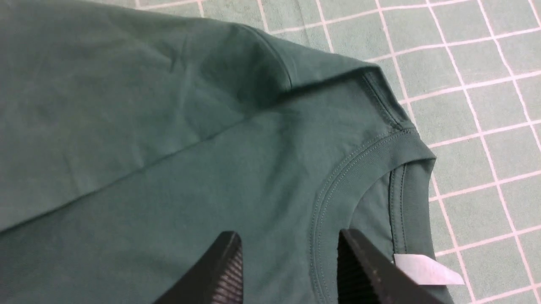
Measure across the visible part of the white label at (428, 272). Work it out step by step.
Physical span ≈ 1.9 cm
Opposite edges: (428, 285), (429, 257)
Span in pixels = sqrt((429 - 428)^2 + (285 - 257)^2) = 28 px
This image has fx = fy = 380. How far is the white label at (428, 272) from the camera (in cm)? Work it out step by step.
Depth = focal length * physical span / span in pixels = 380 * 1.9 / 28 = 25.8 cm
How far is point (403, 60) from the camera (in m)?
0.315
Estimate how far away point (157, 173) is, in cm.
27.8
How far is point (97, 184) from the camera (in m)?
0.273
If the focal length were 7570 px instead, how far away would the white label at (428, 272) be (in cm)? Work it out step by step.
Depth = focal length * physical span / span in pixels = 7570 * 1.9 / 28 = 513.7 cm
